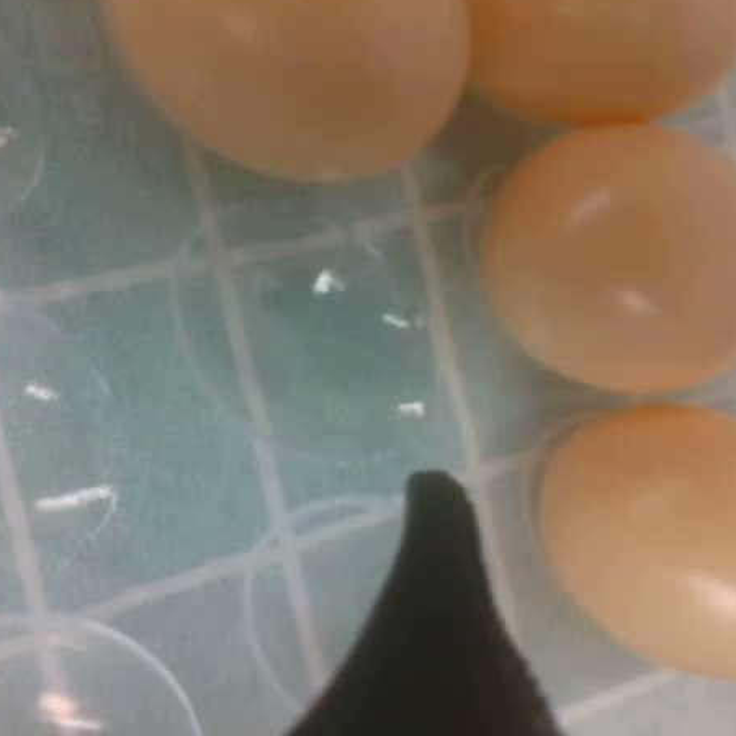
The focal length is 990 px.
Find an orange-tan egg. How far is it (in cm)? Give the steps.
Position in the image: (694, 535)
Edge pixels: (691, 408), (691, 671)
Apparent size = 671 - 408 = 263 px
Actual size ≈ 4.4 cm
Depth = focal length * actual size / apparent size = 990 * 4.4 / 263 = 16.6 cm
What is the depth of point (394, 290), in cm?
17.6
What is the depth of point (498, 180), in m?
0.186
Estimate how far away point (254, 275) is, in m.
0.165
